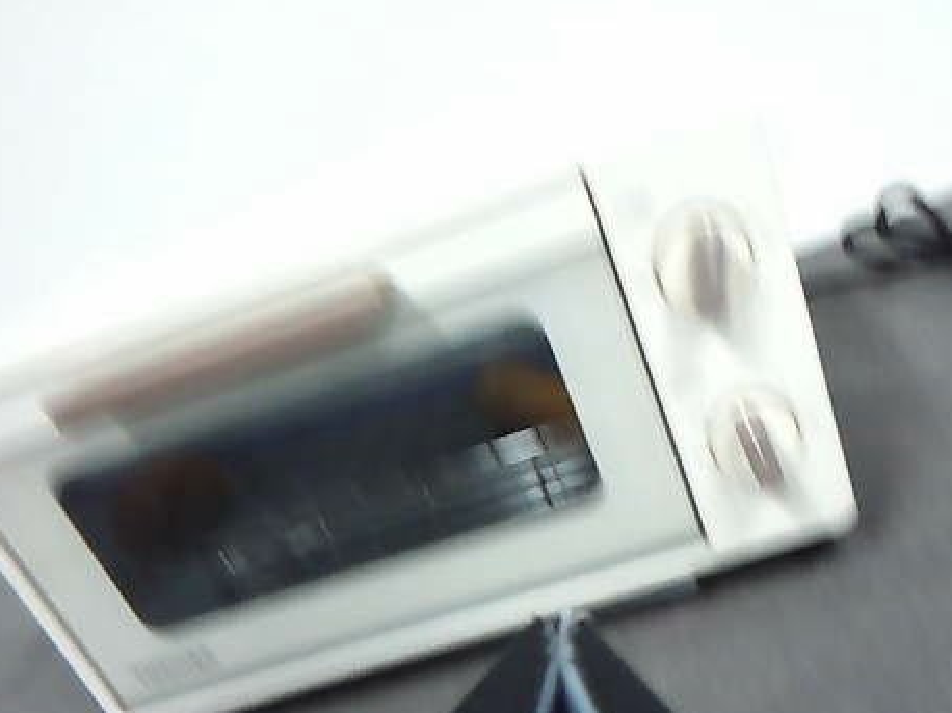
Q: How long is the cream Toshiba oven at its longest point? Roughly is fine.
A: 36 centimetres.
